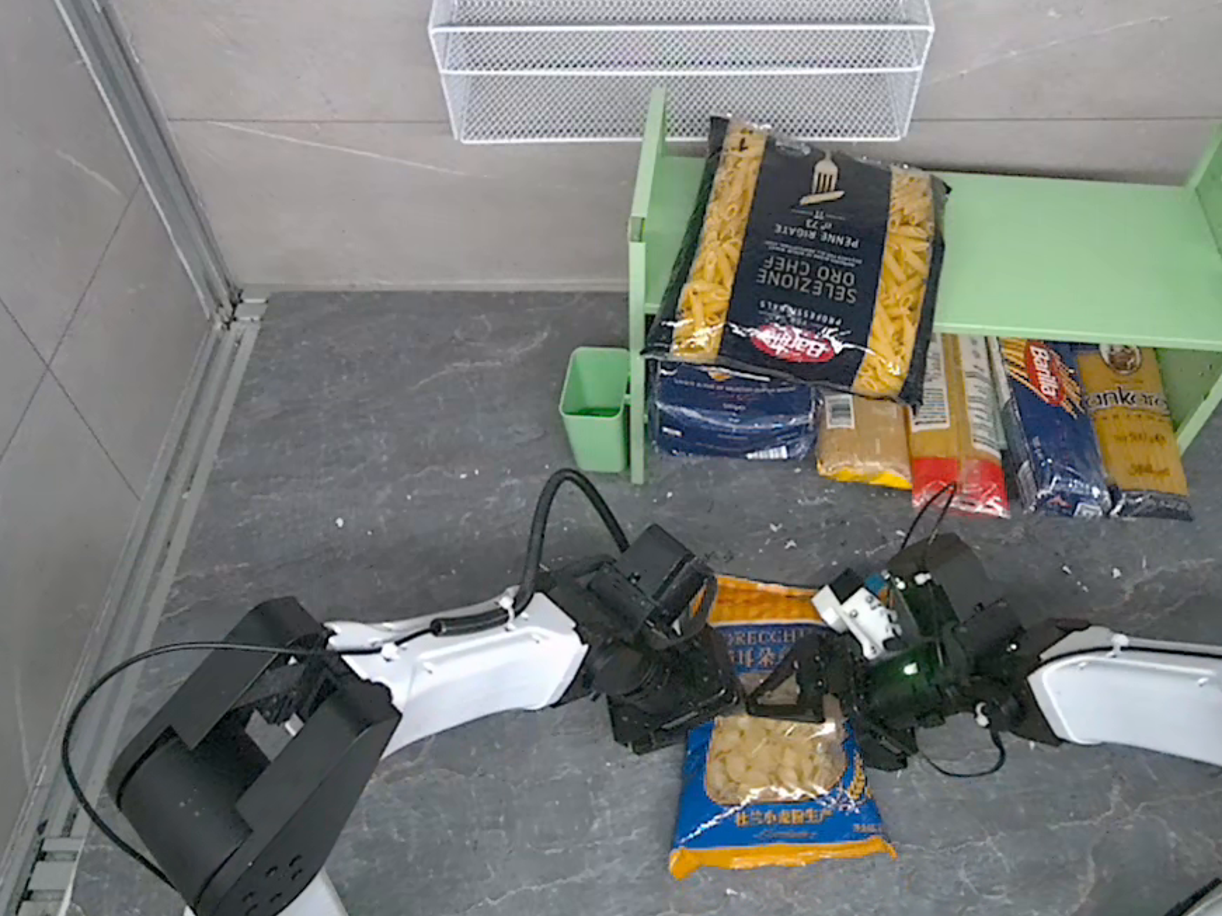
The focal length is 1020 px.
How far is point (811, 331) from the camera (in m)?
0.774
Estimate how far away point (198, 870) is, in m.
0.447
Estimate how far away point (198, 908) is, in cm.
44.4
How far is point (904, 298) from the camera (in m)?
0.795
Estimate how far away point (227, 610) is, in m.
0.972
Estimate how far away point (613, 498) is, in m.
1.044
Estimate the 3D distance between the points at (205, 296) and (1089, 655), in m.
1.046
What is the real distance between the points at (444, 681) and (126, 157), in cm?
80.0
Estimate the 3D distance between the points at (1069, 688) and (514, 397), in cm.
67.1
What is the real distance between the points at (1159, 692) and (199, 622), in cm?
81.7
